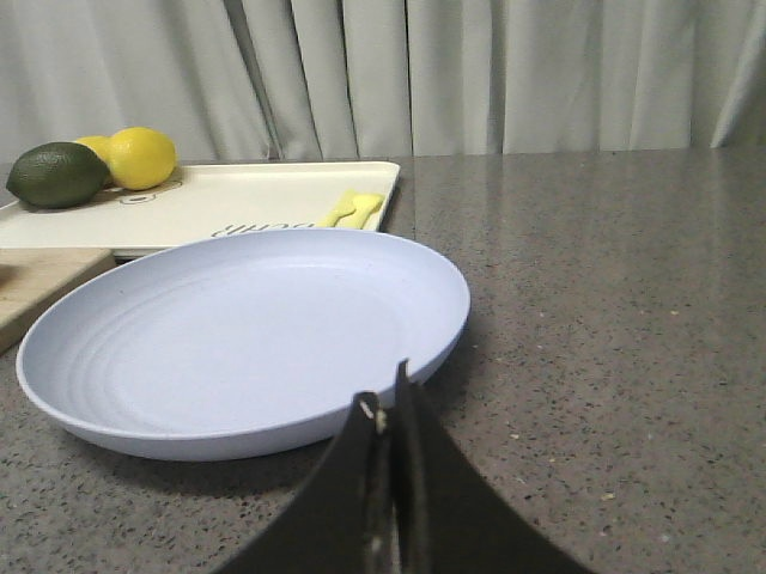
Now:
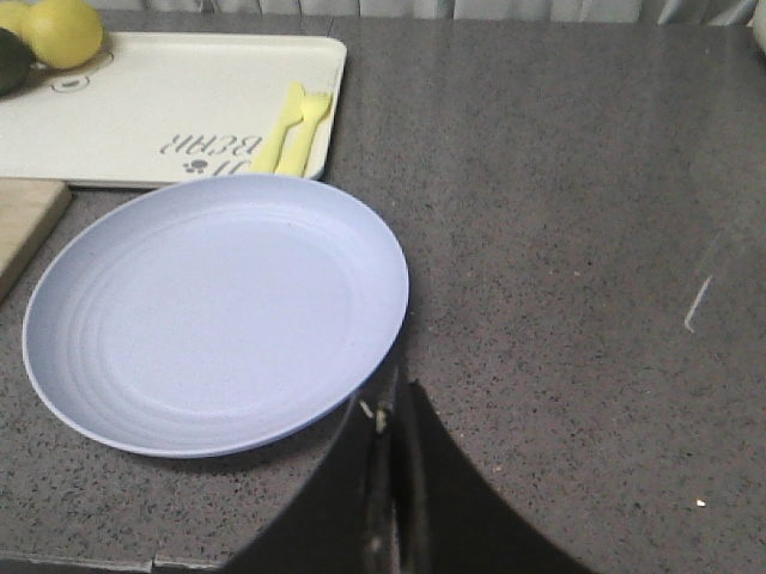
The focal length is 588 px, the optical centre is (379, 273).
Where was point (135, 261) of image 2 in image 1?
[166, 304]
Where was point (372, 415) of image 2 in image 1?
on the gripper
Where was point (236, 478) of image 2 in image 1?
[245, 502]
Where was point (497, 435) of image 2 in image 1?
[601, 461]
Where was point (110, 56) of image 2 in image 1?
[179, 183]
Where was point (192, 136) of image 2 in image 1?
[244, 225]
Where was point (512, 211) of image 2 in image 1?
[585, 267]
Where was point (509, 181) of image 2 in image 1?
[577, 246]
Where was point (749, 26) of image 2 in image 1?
out of view
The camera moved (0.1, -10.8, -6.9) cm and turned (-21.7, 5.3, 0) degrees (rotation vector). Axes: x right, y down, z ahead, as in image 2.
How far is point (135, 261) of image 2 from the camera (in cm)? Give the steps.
Match in image 1: (166, 304)
Lens distortion: small
Corrected for the turn = (166, 304) rotated by (21.7, -5.3, 0) degrees = (88, 71)
Disparity in y = 71 − 261 = -190 px
Pixels from centre = 71 − 273 = -202 px
Depth = (focal length × move down − pixels from centre × move ahead) ÷ disparity = (588 × (-10.8) − (-202) × (-6.9)) ÷ (-190) = (-6350.4 − 1393.8) ÷ (-190) = -7744.2 ÷ (-190) = 40.8 cm
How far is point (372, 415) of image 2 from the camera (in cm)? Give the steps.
Match in image 1: it moves with the camera, so can't triangulate
Estimated depth ≈ 10.0 cm
